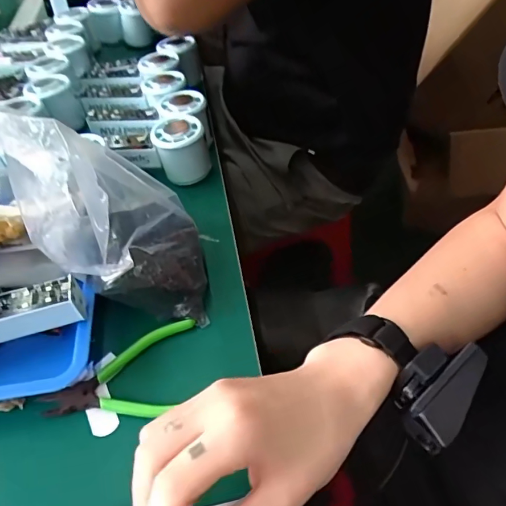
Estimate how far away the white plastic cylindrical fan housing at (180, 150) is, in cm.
48.4
